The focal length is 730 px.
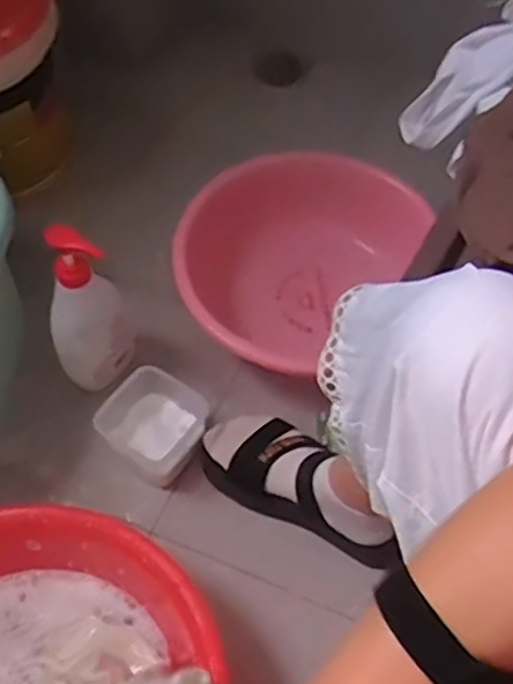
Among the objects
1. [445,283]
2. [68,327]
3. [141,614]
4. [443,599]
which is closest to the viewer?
[443,599]

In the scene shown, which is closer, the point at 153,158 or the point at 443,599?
the point at 443,599

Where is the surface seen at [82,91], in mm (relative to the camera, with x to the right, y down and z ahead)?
(-338, -486, 1497)

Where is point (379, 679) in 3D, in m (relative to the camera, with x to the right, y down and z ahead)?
(0.054, 0.148, 0.306)

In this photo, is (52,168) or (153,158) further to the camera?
(153,158)

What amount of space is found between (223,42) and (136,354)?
70.6cm

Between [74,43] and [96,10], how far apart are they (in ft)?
0.234

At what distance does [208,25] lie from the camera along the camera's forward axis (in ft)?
4.419

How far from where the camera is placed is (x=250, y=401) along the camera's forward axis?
913mm

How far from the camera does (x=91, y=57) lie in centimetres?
145.7

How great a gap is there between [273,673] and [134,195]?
1.166 m

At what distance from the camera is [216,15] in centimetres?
132.4

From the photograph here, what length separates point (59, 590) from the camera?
2.478ft

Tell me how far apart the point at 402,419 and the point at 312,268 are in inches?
24.70

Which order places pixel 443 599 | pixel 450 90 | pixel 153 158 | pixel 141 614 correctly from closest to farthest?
pixel 443 599 < pixel 450 90 < pixel 141 614 < pixel 153 158

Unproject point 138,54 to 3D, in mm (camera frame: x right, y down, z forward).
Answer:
(-218, -532, 1427)

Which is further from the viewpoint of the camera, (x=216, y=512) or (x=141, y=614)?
(x=216, y=512)

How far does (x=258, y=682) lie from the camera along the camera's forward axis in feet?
2.368

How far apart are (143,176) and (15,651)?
3.676 ft

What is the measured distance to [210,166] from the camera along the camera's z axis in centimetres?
156.7

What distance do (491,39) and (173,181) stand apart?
1122mm

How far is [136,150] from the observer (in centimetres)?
158.2

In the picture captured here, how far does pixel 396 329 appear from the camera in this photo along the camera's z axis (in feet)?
1.380
